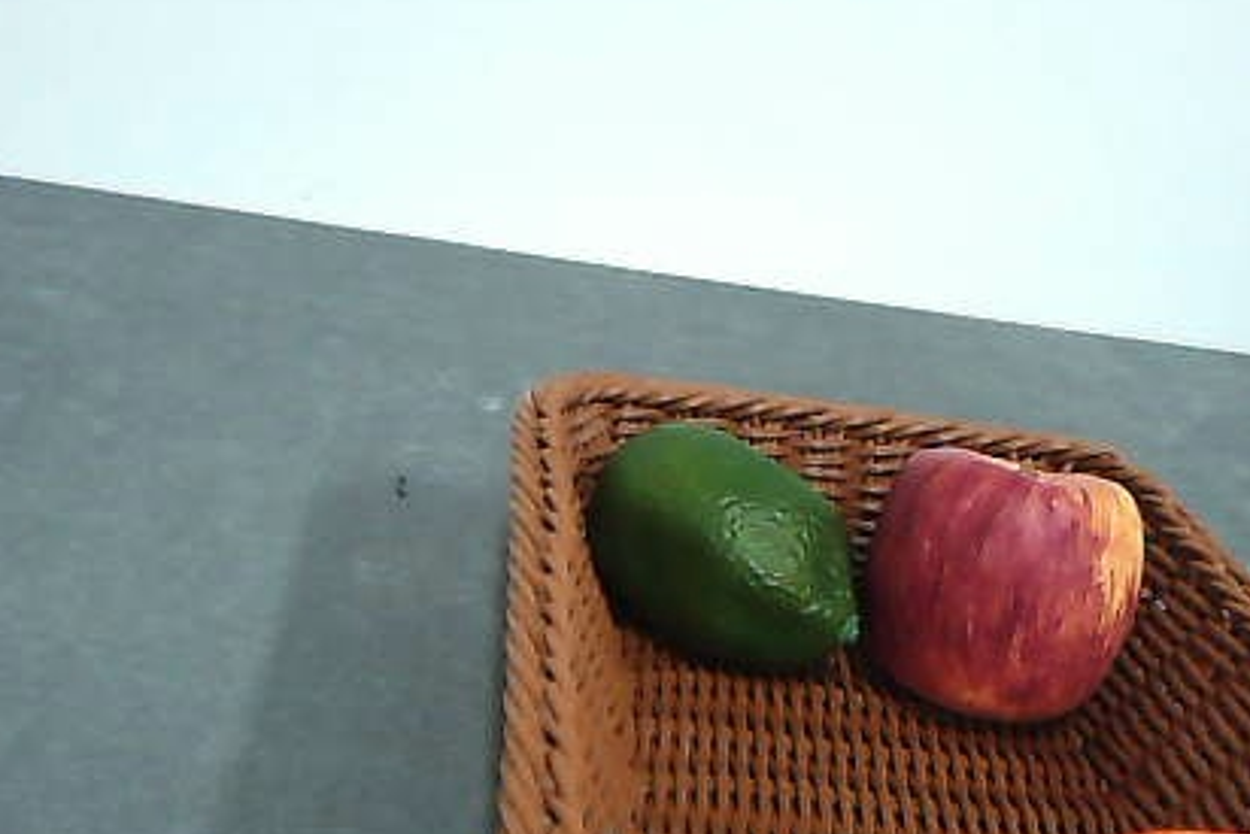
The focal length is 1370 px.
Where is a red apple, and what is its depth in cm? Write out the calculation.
Location: (1005, 568)
Edge pixels: (868, 561), (1132, 616)
Apparent span = √((1132 - 868)² + (616 - 561)²) = 270 px
Actual span ≈ 6.8 cm
Depth = focal length · actual span / apparent span = 1370 · 6.8 / 270 = 34.5 cm
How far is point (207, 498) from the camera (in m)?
0.438
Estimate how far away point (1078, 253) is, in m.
0.738
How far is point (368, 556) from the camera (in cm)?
42.4
